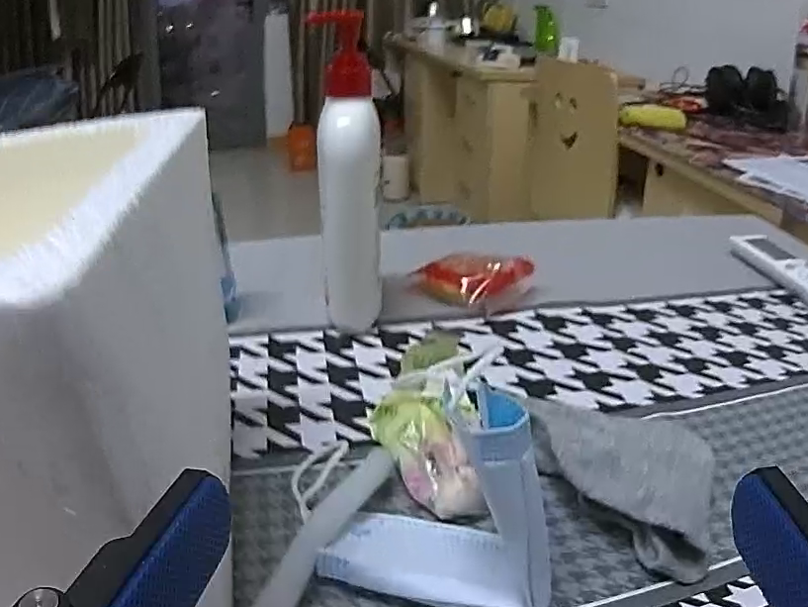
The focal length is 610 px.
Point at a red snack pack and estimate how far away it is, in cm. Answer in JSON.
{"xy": [476, 275], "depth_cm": 41.9}
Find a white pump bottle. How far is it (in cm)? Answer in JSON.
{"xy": [349, 191], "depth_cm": 34.3}
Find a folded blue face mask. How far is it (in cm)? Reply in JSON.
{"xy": [476, 548], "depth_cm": 23.1}
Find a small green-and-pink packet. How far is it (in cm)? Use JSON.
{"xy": [426, 439], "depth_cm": 26.8}
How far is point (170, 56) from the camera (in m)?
3.202
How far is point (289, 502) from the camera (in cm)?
25.4
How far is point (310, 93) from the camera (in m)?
3.415
